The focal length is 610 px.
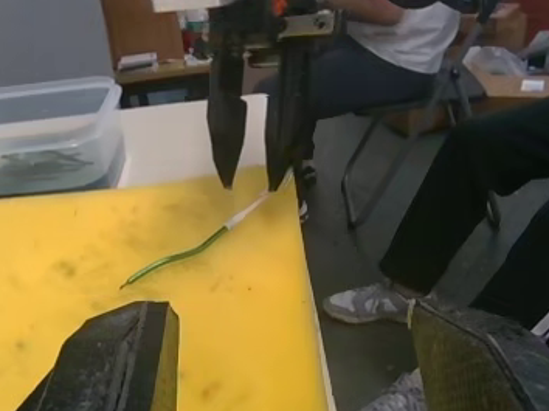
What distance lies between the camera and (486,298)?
974mm

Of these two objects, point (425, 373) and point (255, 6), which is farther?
point (255, 6)

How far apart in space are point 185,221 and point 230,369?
13.7 centimetres

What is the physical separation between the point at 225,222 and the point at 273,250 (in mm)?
45

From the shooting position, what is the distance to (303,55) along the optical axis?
1.076 ft

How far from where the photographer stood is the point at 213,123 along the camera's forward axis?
0.346 m

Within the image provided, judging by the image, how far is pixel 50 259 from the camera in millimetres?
339

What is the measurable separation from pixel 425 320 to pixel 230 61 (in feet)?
0.845

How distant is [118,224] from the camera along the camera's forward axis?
1.217ft

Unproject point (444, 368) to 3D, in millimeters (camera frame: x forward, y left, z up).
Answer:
(85, -24, -23)

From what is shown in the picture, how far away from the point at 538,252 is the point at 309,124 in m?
0.696

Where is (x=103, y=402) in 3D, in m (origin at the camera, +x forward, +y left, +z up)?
(0.062, 0.018, -0.021)

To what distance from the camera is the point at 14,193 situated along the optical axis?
43.0cm

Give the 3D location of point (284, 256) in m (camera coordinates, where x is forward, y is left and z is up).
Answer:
(0.326, -0.005, -0.028)

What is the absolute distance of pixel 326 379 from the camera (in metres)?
0.249

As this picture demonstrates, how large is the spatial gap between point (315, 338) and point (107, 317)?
0.200m

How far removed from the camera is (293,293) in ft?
0.972

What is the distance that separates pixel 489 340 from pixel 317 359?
7.36 inches

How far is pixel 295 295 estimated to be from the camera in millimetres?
295

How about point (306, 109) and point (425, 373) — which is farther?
point (306, 109)
